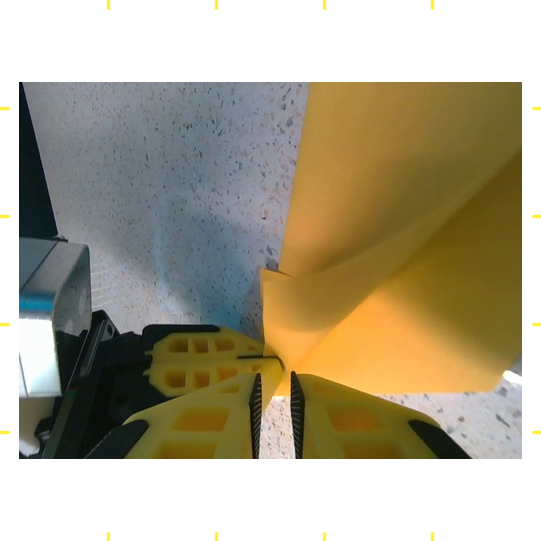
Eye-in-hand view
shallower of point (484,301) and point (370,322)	Point (484,301)
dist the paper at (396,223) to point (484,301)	3.6 cm
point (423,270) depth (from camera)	10.1 cm
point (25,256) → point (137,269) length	19.8 cm
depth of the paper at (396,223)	10.5 cm
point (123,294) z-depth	34.2 cm
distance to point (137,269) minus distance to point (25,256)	19.2 cm
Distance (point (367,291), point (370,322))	1.3 cm
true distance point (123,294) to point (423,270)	32.4 cm
